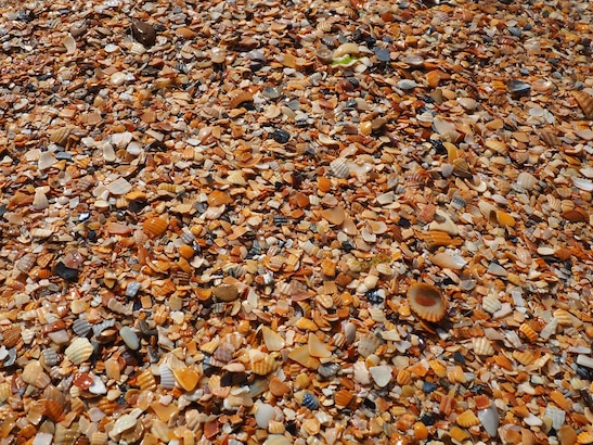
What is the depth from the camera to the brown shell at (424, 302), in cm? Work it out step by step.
Edge pixels: (407, 302), (447, 302)
Actual span across the line of sight ≈ 2.6 cm
Span in pixels = 447 - 407 = 40 px
Focal length ≈ 550 px
Depth = focal length × actual span / span in pixels = 550 × 2.6 / 40 = 35.8 cm
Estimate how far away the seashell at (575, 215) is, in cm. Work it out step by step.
Edge pixels: (561, 214), (588, 214)
Actual span across the line of sight ≈ 2.1 cm
Span in pixels = 588 - 561 = 27 px
Depth = focal length × actual span / span in pixels = 550 × 2.1 / 27 = 42.8 cm
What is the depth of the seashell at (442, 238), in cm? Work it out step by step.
Edge pixels: (416, 234), (462, 240)
Actual span across the line of sight ≈ 3.3 cm
Span in pixels = √((462 - 416)² + (240 - 234)²) = 46 px
Depth = focal length × actual span / span in pixels = 550 × 3.3 / 46 = 39.5 cm
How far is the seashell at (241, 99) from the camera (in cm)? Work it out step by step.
Edge pixels: (229, 102), (253, 95)
Actual span across the line of sight ≈ 2.1 cm
Span in pixels = √((253 - 229)² + (102 - 95)²) = 25 px
Depth = focal length × actual span / span in pixels = 550 × 2.1 / 25 = 46.2 cm
